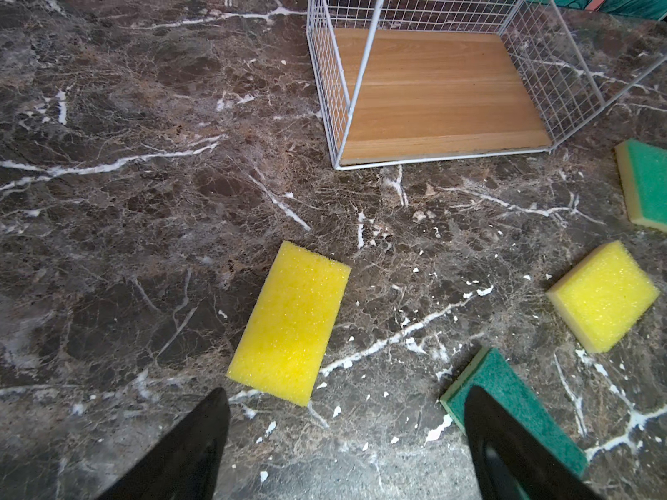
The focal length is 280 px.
Looking through the camera, pixel (297, 327) is about 9 inches away.
The depth at pixel (289, 230) is 11 inches.
The depth at pixel (422, 273) is 12 inches.
The straight-line distance between pixel (297, 327) and pixel (15, 211) is 10 inches.
